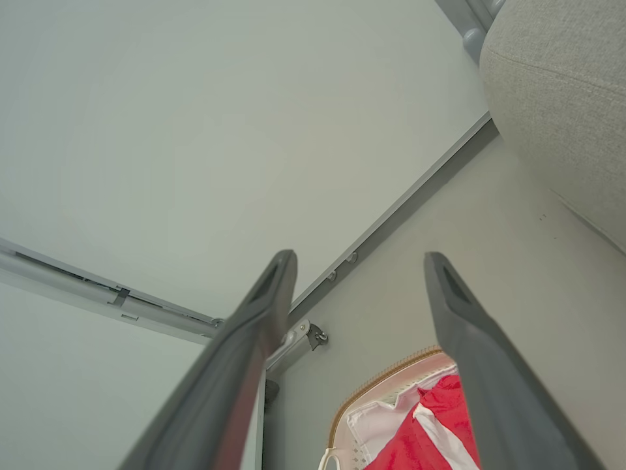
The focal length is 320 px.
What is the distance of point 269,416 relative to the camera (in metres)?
0.94

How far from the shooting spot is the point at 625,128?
0.19 meters

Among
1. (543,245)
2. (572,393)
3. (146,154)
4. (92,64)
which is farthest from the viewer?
(146,154)

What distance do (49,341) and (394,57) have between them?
2.834ft

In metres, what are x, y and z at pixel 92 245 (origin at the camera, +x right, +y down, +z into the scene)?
(-0.514, 0.025, 0.800)

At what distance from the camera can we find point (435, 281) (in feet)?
0.30

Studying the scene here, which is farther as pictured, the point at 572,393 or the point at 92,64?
the point at 92,64

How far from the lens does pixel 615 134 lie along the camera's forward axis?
0.19 meters

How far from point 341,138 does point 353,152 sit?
0.04 meters

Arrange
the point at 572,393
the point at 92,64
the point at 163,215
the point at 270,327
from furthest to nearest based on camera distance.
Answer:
the point at 163,215, the point at 92,64, the point at 572,393, the point at 270,327

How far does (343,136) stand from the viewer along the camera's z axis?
2.197 feet

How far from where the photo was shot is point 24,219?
0.74 meters

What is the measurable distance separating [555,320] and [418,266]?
0.31m

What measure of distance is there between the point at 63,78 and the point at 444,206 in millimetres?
779

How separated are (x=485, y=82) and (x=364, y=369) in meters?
0.60

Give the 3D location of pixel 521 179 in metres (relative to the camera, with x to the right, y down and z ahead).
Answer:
(0.410, -0.110, 0.588)

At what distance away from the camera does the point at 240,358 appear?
0.07m

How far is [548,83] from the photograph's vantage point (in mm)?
248

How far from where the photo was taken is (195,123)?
64.2 centimetres

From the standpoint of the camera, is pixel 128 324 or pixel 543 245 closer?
pixel 543 245

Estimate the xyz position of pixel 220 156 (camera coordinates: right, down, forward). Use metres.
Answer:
(-0.188, -0.161, 0.686)

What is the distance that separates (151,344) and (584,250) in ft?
2.93

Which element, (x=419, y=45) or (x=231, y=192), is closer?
(x=419, y=45)
